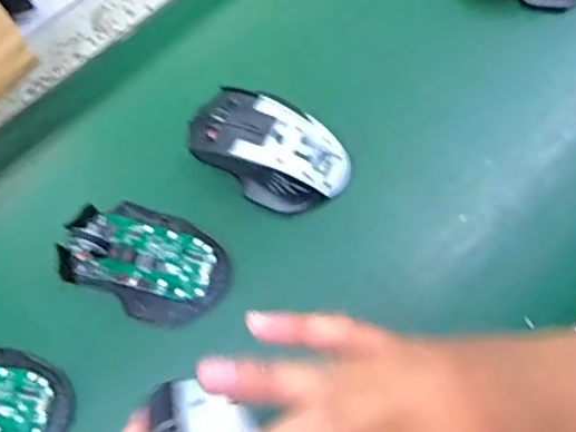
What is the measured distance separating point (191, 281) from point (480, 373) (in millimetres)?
231

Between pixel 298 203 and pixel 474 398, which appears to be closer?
pixel 474 398

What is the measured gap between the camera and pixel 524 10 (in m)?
0.53

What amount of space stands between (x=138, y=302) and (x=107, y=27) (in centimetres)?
23.3

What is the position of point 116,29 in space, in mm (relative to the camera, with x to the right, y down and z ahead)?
(-139, -151, 518)

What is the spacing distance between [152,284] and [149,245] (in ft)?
0.09

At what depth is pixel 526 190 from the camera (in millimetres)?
465

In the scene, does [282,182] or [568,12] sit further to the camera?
[568,12]

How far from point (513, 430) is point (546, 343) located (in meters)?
0.06

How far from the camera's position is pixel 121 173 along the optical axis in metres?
0.56

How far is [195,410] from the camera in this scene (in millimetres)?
271

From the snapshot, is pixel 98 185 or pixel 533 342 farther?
pixel 98 185

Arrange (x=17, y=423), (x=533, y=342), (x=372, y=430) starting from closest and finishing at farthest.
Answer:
(x=372, y=430), (x=533, y=342), (x=17, y=423)

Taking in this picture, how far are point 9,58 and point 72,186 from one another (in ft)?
0.59

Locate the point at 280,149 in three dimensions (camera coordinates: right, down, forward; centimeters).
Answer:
(-0.5, -4.6, 44.1)

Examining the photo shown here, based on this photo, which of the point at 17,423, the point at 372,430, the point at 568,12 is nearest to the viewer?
the point at 372,430

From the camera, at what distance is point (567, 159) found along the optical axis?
47.2 cm

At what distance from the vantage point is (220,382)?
242 millimetres

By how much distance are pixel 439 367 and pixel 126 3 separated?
1.348ft

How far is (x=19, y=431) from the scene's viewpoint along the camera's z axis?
0.40 meters

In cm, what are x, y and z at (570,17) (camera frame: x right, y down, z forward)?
(23.2, -16.3, 51.9)

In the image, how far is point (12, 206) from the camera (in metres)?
0.51

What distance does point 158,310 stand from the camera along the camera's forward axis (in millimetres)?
431
